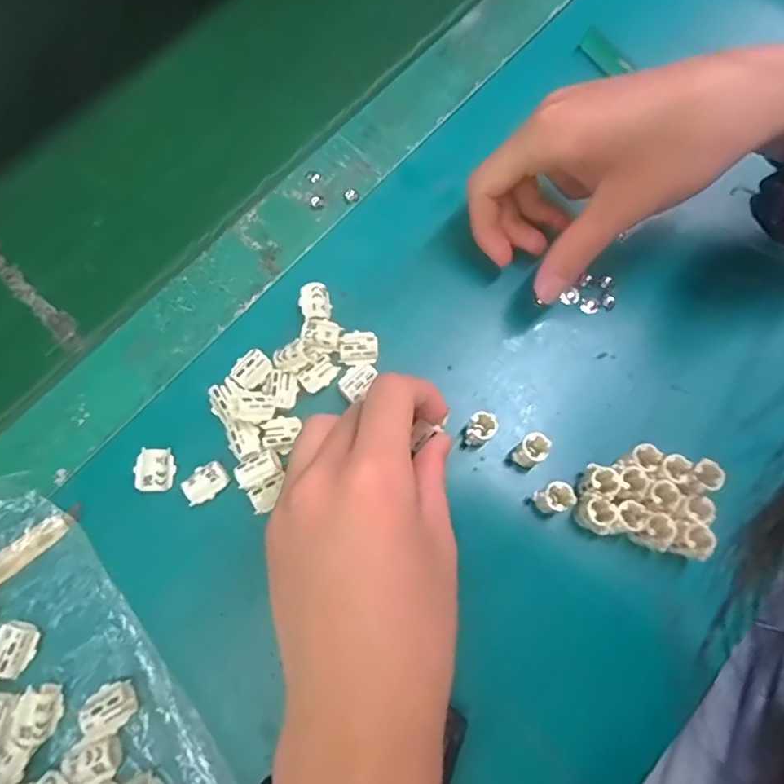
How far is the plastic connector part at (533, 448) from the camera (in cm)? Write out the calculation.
Endpoints: (545, 435), (517, 466)
Actual span ≈ 2.2 cm
Span in the image = sqrt((545 - 517)^2 + (466 - 435)^2) = 42 px
Focal length ≈ 550 px
Depth = focal length * actual span / span in the image = 550 * 2.2 / 42 = 28.8 cm
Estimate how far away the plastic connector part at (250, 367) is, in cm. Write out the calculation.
Endpoints: (264, 353), (238, 386)
Actual span ≈ 2.4 cm
Span in the image = sqrt((264 - 238)^2 + (386 - 353)^2) = 42 px
Depth = focal length * actual span / span in the image = 550 * 2.4 / 42 = 31.4 cm
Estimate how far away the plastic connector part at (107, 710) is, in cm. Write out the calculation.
Endpoints: (81, 734), (133, 687)
Actual span ≈ 3.3 cm
Span in the image = sqrt((133 - 81)^2 + (734 - 687)^2) = 70 px
Depth = focal length * actual span / span in the image = 550 * 3.3 / 70 = 25.9 cm
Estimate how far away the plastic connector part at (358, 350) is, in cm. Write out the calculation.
Endpoints: (338, 347), (378, 347)
Actual span ≈ 2.3 cm
Span in the image = 378 - 338 = 40 px
Depth = focal length * actual span / span in the image = 550 * 2.3 / 40 = 31.6 cm
